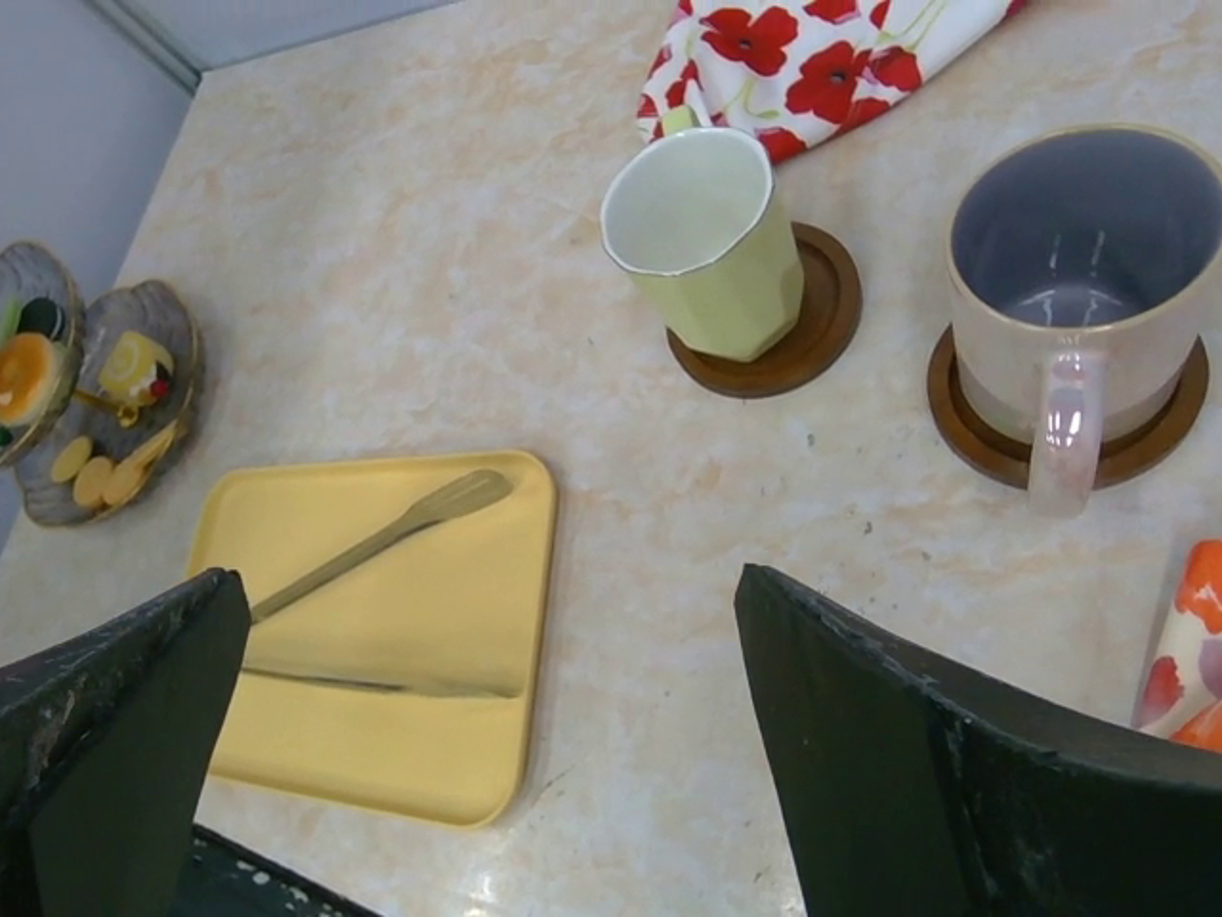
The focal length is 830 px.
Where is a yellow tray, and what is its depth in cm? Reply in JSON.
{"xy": [430, 616], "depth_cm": 51.4}
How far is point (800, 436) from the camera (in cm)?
44.2
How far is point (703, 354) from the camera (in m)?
0.48
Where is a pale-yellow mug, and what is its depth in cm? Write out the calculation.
Location: (665, 190)
Opposite edges: (644, 151), (791, 326)
Span in the image = sqrt((791 - 644)**2 + (326 - 151)**2) = 229 px
Actual span ~ 11.7 cm
Depth = focal length * actual span / span in the image = 830 * 11.7 / 229 = 42.4 cm
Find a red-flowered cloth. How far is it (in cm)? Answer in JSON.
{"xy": [789, 67], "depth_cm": 51.4}
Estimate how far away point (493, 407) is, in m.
0.55
